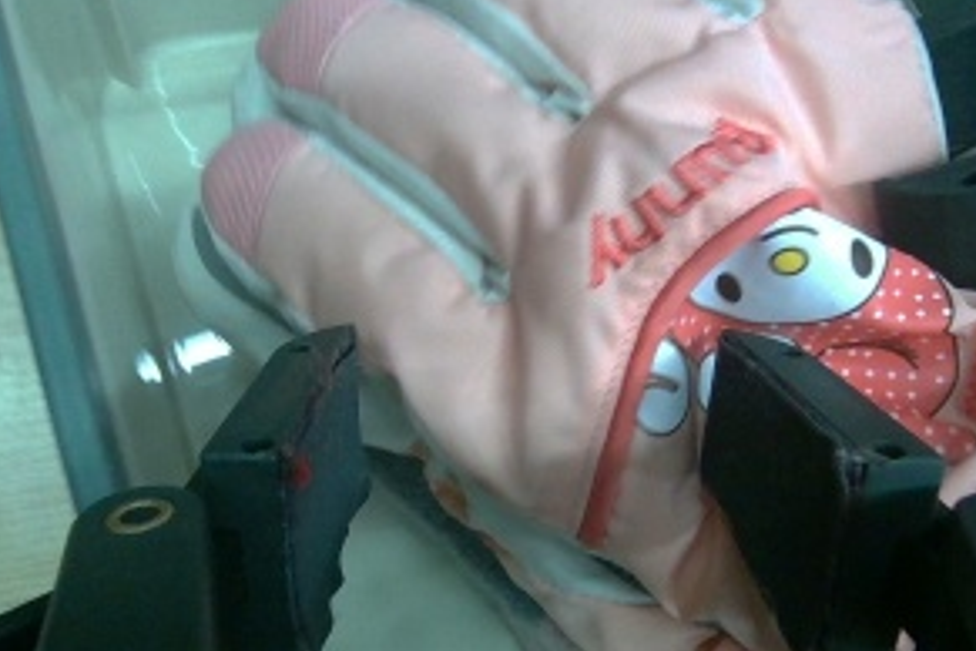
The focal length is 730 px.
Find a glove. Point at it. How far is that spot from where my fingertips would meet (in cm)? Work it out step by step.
Where the fingertips would meet: pixel (531, 411), depth: about 11.4 cm
Glove: pixel (545, 176), depth: about 9.9 cm
Forward = object depth - fingertip depth = 9.9 - 11.4 = -1.5 cm
Right of the fingertips: about 0.1 cm
Down from the fingertips: about -3.3 cm
Distance = sqrt(forward^2 + right^2 + down^2) = sqrt((-1.5)^2 + 0.1^2 + (-3.3)^2) = 3.6 cm
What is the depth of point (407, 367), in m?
0.093
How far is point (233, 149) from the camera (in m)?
0.105
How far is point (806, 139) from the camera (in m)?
0.102
